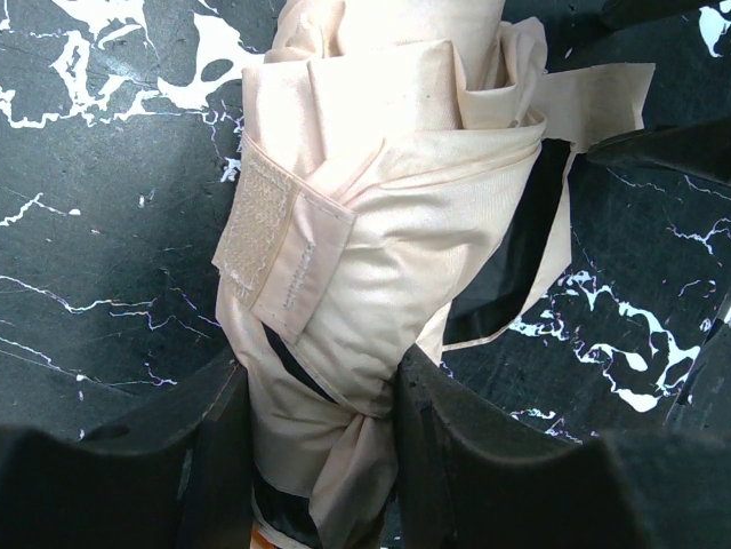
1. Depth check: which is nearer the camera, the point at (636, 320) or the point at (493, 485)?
point at (493, 485)
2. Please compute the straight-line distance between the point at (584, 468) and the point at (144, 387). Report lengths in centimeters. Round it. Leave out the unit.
14
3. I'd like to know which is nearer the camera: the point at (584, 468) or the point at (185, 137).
point at (584, 468)
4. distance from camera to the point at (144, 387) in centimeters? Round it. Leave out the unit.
14
